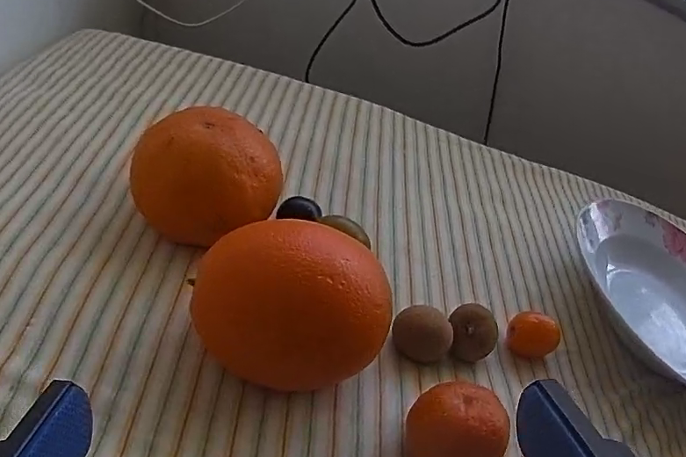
The breadth of the large orange seen at <289, 304> is about 72 millimeters.
Of the large orange seen at <289, 304> and the white flowered plate, the camera is closer to the large orange.
The white flowered plate seen at <684, 315> and the large orange seen at <289, 304> are 305 millimeters apart.
